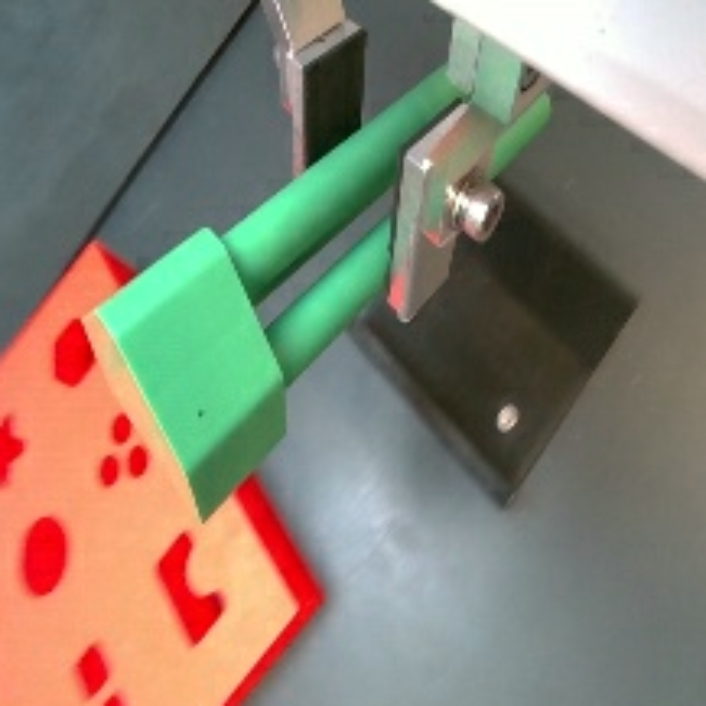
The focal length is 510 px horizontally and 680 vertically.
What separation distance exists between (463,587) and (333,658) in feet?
0.270

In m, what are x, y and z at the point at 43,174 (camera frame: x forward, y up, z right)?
(0.371, 0.101, -0.233)

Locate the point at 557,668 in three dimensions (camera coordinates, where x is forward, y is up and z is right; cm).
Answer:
(27.2, -12.4, 10.7)

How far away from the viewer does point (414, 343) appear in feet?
1.031

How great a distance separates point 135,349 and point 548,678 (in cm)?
26.1

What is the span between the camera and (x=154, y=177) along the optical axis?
397 millimetres

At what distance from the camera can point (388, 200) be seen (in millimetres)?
343

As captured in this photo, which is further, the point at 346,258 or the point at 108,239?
the point at 108,239

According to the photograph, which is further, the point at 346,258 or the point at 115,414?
the point at 115,414

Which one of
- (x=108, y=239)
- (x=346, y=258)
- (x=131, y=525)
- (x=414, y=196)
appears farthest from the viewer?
(x=108, y=239)

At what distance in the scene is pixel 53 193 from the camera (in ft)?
1.237

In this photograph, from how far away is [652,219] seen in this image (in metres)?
0.299

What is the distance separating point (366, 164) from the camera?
142mm

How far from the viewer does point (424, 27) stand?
36.0 centimetres

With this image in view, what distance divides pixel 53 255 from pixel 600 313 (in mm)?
385

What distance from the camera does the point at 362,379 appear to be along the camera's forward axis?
1.069 feet

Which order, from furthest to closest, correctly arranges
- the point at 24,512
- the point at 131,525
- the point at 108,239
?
the point at 108,239 > the point at 24,512 > the point at 131,525

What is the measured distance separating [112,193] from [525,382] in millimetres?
323

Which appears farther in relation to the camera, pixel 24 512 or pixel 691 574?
pixel 24 512

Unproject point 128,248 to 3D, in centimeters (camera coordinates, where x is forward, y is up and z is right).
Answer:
(39.1, 6.1, -17.6)

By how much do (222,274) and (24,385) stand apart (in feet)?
0.965

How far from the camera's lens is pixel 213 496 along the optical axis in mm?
116

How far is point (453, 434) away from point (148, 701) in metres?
0.195
